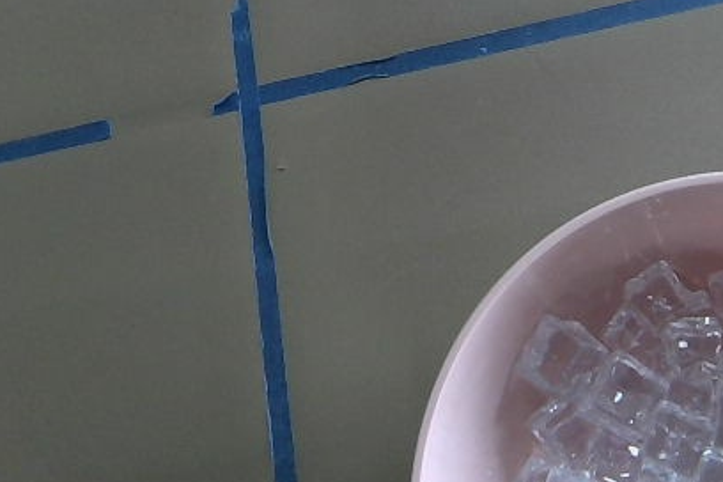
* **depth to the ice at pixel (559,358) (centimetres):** 29.8
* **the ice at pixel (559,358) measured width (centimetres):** 2.5
